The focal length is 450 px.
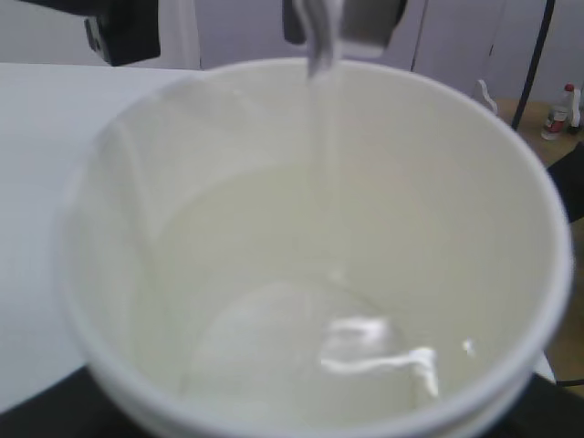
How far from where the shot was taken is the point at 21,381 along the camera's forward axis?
0.225 metres

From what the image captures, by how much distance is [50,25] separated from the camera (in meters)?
0.652

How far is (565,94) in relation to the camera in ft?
4.843

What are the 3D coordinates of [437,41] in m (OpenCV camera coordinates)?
(0.428, -0.479, 1.331)

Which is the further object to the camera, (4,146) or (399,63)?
(399,63)

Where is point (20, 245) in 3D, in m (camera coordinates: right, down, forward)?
(-0.179, 0.027, 0.300)

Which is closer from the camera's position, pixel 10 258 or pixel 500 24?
pixel 10 258

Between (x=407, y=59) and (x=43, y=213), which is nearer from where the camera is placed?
(x=43, y=213)

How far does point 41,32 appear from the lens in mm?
647

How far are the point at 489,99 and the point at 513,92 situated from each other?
0.085 meters

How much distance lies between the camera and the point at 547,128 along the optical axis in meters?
1.472

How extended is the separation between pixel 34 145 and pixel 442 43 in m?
1.229

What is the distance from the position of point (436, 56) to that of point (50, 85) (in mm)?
1160

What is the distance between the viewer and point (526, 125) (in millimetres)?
1488

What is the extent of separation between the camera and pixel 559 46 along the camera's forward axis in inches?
54.51

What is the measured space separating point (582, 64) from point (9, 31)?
1540 millimetres

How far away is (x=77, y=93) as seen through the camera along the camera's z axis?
47.4cm

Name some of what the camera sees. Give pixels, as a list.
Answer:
- cup (138, 229)
- water (324, 119)
